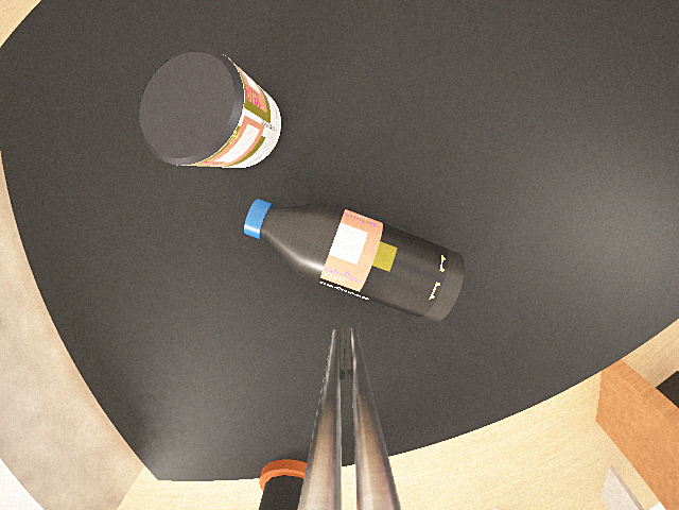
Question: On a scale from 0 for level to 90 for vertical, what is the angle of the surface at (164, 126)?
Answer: approximately 0°

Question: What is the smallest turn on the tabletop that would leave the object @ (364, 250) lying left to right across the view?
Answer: approximately 20°

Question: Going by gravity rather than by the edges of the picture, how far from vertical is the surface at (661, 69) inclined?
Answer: approximately 90°

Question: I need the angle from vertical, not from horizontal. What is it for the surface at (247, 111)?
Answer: approximately 0°

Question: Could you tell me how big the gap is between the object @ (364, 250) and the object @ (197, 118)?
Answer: approximately 3.0 cm

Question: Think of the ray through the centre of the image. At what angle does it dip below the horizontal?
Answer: approximately 76°

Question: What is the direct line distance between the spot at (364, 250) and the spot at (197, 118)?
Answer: approximately 14.0 cm

